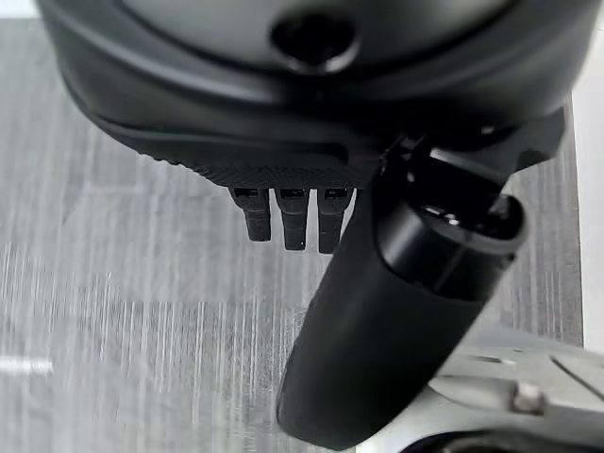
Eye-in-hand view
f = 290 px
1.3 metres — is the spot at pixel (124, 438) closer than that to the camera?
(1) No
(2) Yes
2
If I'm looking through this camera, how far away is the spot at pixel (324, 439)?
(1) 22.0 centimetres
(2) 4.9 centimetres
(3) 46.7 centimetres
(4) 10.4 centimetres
4
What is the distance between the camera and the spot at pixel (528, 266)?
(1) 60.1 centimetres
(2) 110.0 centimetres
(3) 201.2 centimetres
1
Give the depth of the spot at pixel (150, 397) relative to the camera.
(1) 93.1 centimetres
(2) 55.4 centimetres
2
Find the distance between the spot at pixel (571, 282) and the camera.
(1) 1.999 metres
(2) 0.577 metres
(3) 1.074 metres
2
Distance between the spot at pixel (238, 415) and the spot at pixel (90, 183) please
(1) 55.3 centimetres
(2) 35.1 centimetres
1
